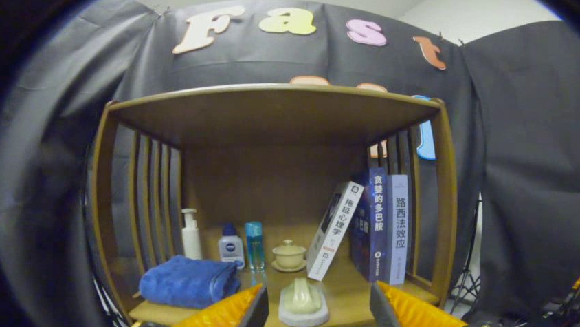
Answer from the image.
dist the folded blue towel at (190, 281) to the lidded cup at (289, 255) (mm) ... 246
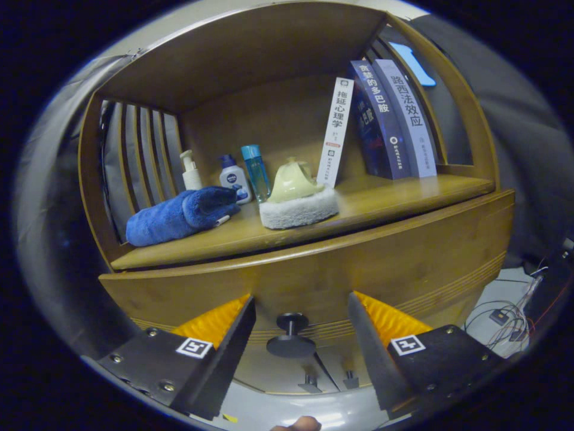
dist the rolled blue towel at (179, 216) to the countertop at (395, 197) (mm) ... 253
